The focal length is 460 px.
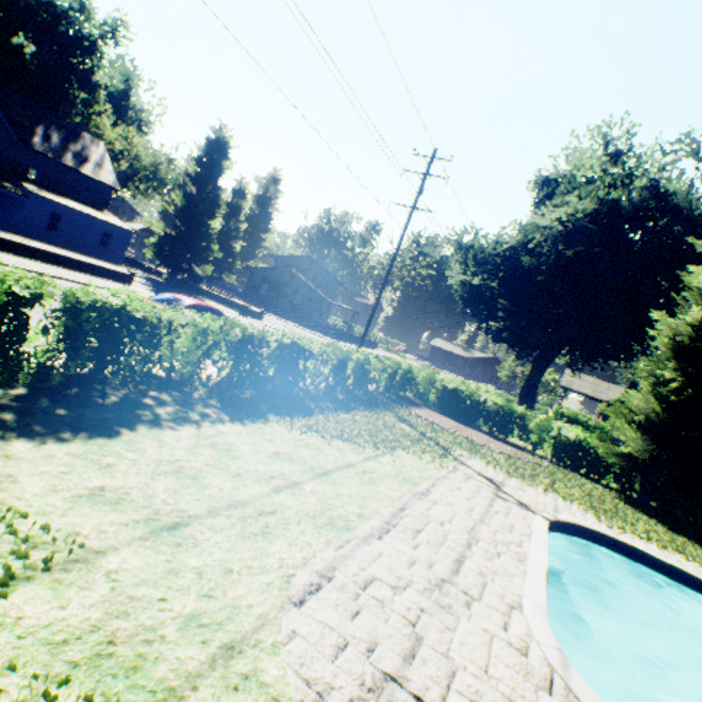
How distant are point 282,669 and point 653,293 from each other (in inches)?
1598

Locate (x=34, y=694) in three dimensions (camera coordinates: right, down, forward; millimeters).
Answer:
(-1997, 2144, 2912)

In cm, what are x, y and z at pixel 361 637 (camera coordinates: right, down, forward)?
(8, 281, 482)

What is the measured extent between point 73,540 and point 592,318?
38382mm

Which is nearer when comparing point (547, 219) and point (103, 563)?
point (103, 563)

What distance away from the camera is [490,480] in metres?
14.1

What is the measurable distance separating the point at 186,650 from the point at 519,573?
6093 mm

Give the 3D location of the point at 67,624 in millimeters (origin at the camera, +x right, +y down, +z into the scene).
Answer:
(-2144, 2049, 3478)

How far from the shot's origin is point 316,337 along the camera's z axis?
157ft

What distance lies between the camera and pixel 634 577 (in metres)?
13.1

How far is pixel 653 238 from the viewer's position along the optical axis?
3596cm

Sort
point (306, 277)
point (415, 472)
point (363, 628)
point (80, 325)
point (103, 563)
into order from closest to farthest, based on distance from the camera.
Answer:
point (103, 563)
point (363, 628)
point (80, 325)
point (415, 472)
point (306, 277)

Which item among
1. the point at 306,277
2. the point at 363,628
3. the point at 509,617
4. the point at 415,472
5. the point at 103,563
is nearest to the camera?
the point at 103,563

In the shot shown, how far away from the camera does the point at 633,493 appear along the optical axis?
23175 mm

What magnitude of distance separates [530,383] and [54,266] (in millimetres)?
38301

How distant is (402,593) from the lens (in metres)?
5.95

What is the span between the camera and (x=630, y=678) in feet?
41.3

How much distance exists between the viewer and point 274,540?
5.90 meters

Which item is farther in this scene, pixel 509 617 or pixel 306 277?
pixel 306 277

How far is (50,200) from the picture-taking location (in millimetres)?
34657

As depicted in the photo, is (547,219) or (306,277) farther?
(306,277)

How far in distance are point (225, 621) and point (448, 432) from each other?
15.5 metres

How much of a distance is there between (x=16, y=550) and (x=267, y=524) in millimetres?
2965
